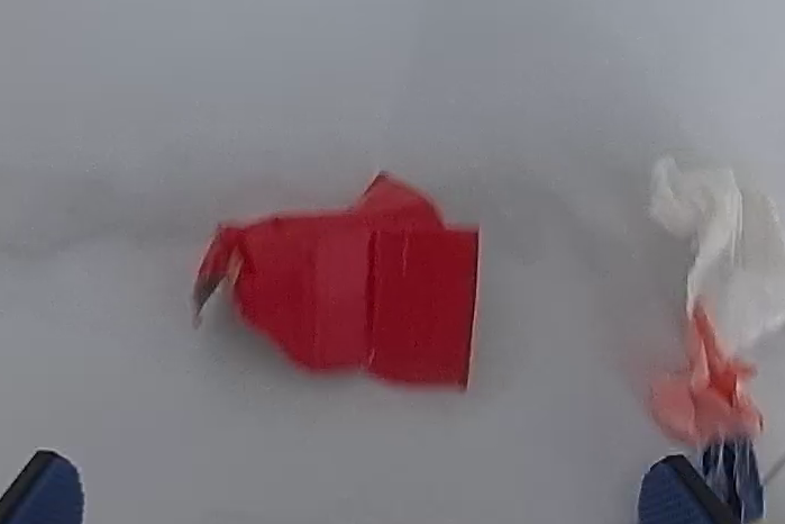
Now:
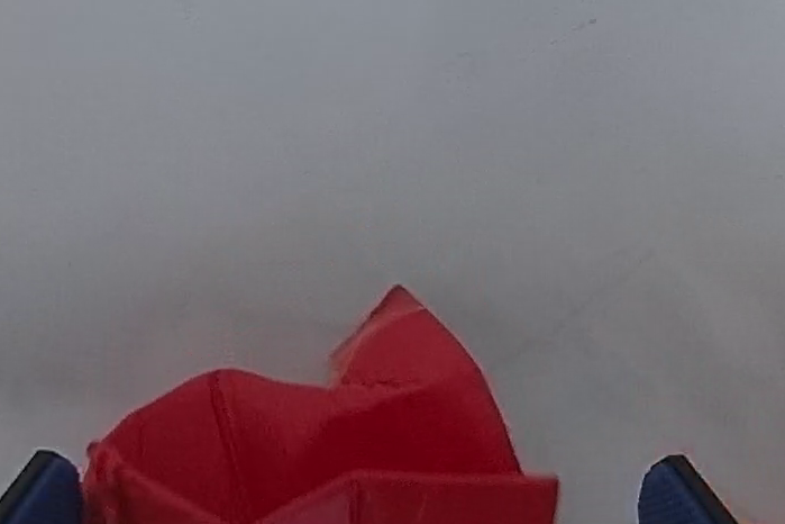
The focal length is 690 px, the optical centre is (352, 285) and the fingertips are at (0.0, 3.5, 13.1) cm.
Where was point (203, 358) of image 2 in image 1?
[265, 212]
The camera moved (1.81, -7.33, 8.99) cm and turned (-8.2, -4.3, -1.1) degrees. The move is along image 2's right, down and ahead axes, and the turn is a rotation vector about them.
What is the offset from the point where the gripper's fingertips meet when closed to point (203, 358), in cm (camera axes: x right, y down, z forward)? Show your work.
In image 1: (265, 212)
Lens distortion: small
With the camera's turn undone = (265, 212) rotated by (8.2, 4.3, 1.1) degrees = (318, 109)
Shift in y = 109 − 358 = -249 px
Pixels from centre = 109 − 285 = -176 px
Depth = (focal length × move down − pixels from centre × move ahead) / shift = (690 × (-7.33) − (-176) × 8.99) / (-249) = (-5057.7 − (-1582.24)) / (-249) = -3475.46 / (-249) = 14.0 cm
Right of the camera = (x − centre x) × depth / focal length = (203 − 352) × 14.0 / 690 = -3.0 cm
Down from the camera = (y − centre y) × depth / focal length = (358 − 285) × 14.0 / 690 = 1.5 cm
Offset = (right, down, depth) − fingertips = (-3.0, 1.5, 14.0) − (0.0, 3.5, 13.1) = (-3.0, -2.0, 0.9) cm
Between the fingers? maybe
